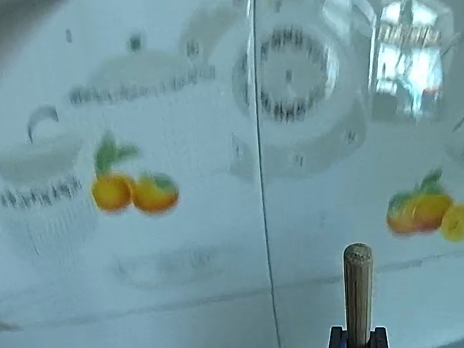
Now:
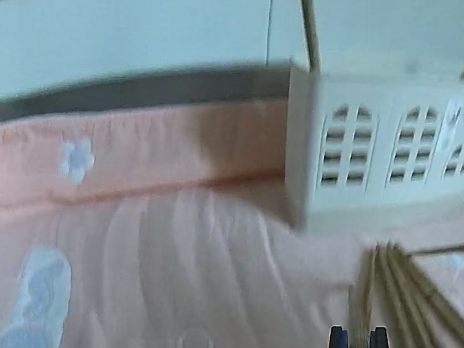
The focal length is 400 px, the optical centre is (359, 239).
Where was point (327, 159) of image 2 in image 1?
out of view
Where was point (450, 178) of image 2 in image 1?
out of view
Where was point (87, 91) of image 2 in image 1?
out of view
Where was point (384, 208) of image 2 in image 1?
out of view
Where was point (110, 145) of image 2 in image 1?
out of view
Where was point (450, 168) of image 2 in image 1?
out of view
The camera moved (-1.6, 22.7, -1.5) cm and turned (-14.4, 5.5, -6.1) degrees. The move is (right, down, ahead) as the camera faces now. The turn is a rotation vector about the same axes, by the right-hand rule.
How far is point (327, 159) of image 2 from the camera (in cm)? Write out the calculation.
Match in image 1: out of view, so can't triangulate
Depth ~ 31.1 cm
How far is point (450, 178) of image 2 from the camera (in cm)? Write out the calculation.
Match in image 1: out of view, so can't triangulate
Depth ~ 37.8 cm
